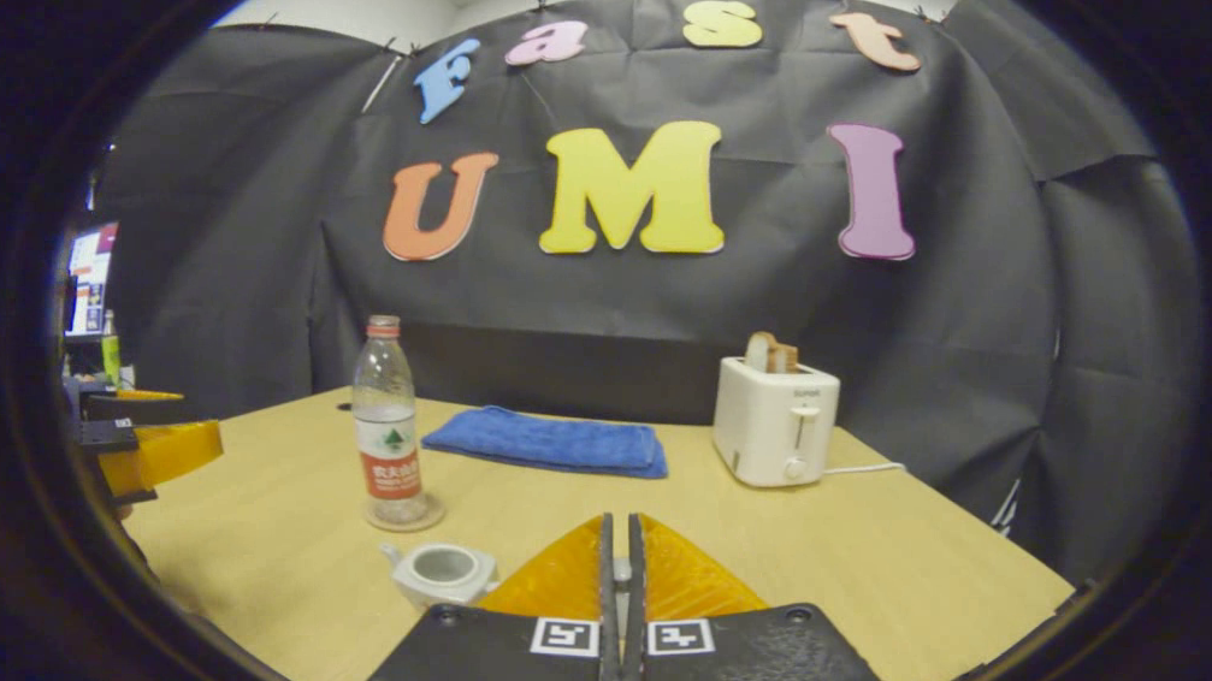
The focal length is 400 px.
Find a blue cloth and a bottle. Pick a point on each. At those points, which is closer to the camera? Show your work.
Blue cloth: at (571, 446), depth ~ 53.6 cm
Bottle: at (384, 380), depth ~ 28.9 cm
Comparison: 28.9 < 53.6
Closer to the camera: bottle
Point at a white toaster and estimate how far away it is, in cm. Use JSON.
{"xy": [774, 410], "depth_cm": 44.4}
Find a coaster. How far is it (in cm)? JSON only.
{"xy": [426, 521], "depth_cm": 33.6}
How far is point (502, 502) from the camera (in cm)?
41.0
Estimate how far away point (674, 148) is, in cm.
61.2
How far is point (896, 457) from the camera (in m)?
0.591
